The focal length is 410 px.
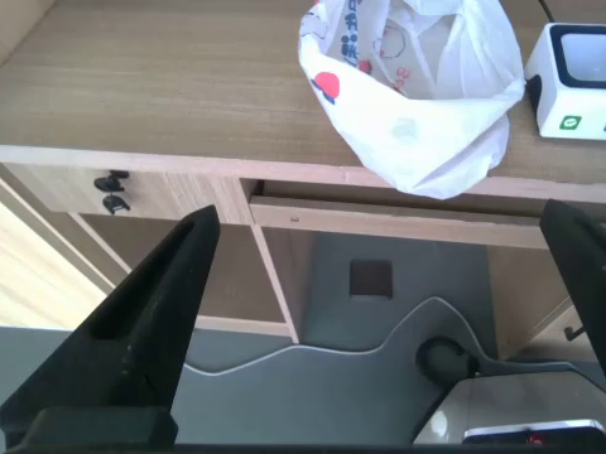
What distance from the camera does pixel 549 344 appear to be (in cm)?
83.3

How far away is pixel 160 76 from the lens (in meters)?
0.524

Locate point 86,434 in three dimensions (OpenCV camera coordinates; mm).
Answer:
(-33, 32, 66)

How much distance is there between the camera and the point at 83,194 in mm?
558

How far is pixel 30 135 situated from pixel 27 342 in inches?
33.94

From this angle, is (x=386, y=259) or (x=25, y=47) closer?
(x=25, y=47)

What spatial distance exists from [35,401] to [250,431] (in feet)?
3.223

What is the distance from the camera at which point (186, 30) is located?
0.577m

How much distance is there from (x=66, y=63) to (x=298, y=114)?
0.310 meters

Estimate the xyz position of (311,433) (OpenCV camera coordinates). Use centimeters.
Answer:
(2.0, 46.8, 93.8)

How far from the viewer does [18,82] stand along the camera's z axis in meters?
0.533

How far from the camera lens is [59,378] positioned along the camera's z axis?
0.076m

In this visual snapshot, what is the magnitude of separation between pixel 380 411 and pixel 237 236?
1.783ft

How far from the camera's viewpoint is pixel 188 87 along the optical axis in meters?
0.508

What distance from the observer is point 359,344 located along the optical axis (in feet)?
3.374

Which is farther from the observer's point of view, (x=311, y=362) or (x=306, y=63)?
(x=311, y=362)

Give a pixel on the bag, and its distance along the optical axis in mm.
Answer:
[409, 76], 493 mm

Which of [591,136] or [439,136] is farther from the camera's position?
[591,136]
